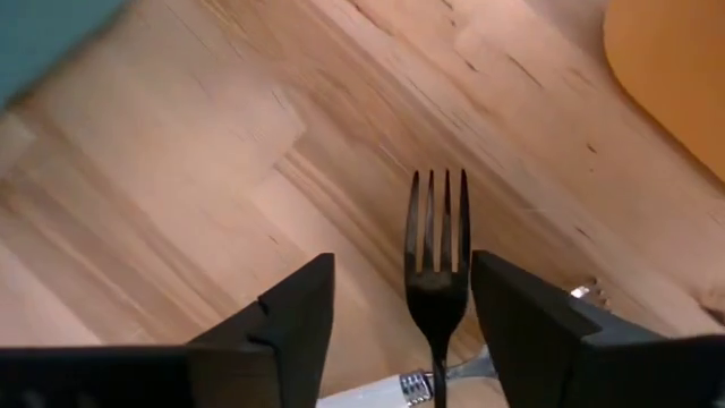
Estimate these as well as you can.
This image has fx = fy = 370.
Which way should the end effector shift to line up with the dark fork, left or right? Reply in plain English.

To grasp the dark fork, the jaws have to slide right.

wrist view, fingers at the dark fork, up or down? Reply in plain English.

Judging by the wrist camera, the tool tip reaches alignment with the dark fork by moving down.

